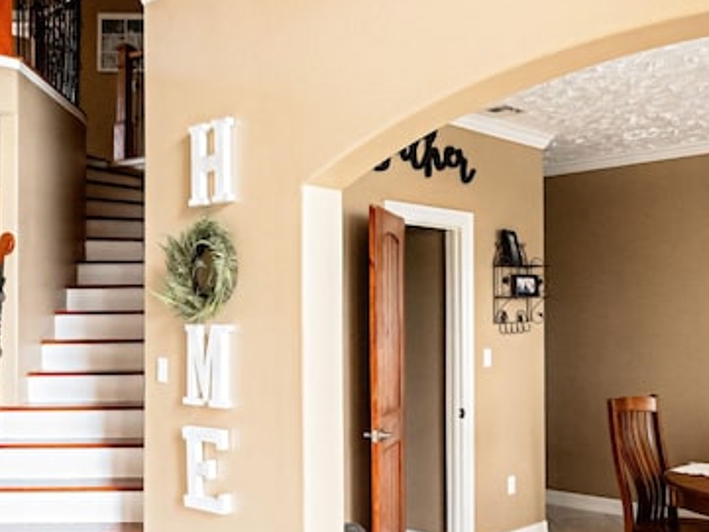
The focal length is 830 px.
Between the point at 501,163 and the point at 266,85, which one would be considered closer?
the point at 266,85

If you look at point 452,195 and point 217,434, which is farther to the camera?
point 452,195

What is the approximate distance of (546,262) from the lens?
702 centimetres

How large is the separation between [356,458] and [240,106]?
2.12 m

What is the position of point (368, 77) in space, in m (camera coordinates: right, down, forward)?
(0.05, -0.67, 3.04)

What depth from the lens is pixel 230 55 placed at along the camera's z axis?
3.61 metres

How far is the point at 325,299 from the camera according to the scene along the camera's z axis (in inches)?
131

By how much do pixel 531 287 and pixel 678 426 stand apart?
1.66 m

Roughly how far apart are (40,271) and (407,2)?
3.30m

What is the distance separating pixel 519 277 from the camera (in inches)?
223

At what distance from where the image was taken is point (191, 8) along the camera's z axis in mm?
3823

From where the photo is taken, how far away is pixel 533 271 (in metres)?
5.88

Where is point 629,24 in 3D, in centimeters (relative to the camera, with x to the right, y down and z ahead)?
(75, -66, 232)

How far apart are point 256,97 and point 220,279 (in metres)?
0.76

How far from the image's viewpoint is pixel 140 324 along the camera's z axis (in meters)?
5.50

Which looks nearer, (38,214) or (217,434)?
(217,434)

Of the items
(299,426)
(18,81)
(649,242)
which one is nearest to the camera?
(299,426)

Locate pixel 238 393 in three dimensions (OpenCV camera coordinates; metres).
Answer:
(-0.48, 0.53, 3.44)

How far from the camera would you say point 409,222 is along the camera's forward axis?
508 cm

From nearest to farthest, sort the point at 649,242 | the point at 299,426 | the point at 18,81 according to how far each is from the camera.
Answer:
the point at 299,426, the point at 18,81, the point at 649,242

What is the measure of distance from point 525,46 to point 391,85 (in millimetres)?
549

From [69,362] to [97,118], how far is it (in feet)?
11.7
